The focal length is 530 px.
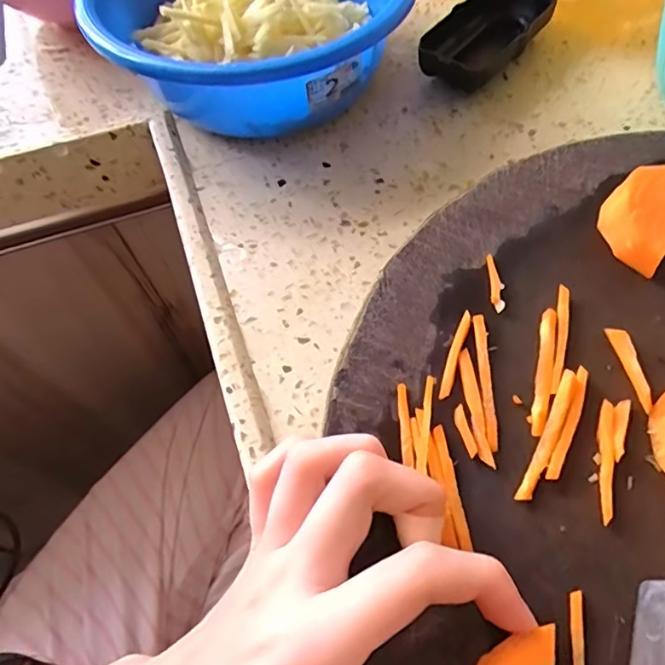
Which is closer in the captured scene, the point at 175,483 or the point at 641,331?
the point at 641,331

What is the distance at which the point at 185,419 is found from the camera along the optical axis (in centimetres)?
50.5

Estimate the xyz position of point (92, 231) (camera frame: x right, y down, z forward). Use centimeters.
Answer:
(-18.9, -8.1, 43.2)

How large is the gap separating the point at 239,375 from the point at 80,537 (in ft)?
1.055

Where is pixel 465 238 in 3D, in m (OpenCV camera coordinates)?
(0.058, -0.041, 0.227)

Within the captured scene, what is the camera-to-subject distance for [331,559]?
0.486ft

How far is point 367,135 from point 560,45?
0.166 meters

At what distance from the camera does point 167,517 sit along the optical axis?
466mm

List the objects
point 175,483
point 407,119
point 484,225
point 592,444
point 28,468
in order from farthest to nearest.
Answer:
point 28,468 → point 175,483 → point 407,119 → point 484,225 → point 592,444

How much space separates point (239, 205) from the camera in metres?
0.309

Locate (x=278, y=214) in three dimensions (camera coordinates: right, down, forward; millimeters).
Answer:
(-30, -67, 302)

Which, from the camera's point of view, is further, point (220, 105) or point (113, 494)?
point (113, 494)

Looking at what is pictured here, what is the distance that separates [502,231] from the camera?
0.228 metres

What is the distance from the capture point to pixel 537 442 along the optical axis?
17.7 centimetres

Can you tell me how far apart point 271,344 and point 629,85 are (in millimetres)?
294

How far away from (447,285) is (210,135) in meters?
0.205

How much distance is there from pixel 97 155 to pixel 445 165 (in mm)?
226

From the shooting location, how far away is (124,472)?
50.6 centimetres

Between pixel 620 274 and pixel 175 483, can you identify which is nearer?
pixel 620 274

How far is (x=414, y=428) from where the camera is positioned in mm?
185

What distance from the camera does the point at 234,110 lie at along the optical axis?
299mm

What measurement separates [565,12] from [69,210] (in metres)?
0.381

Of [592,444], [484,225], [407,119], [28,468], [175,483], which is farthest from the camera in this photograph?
[28,468]
